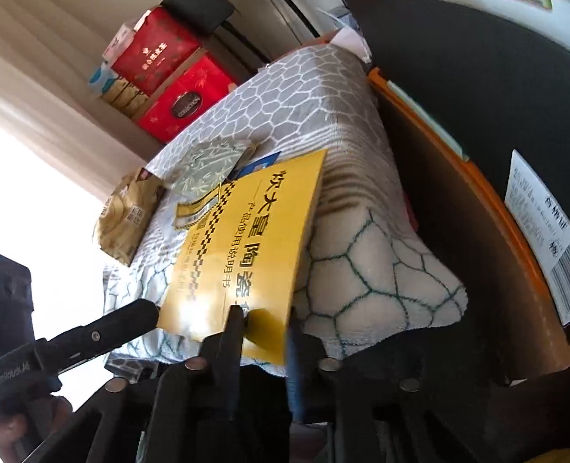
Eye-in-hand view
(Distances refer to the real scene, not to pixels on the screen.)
spatial distance point (419, 49) to point (436, 280): 16.1 cm.
closer: point (419, 49) or point (436, 280): Point (436, 280).
depth at point (212, 154): 28.1 cm.
additional distance point (161, 173) beyond point (395, 224): 27.4 cm.
farther from lens, point (292, 251) or point (229, 49): Point (229, 49).
range point (395, 224) to point (212, 154): 21.2 cm.
distance from point (161, 173) to point (229, 49): 78.0 cm.
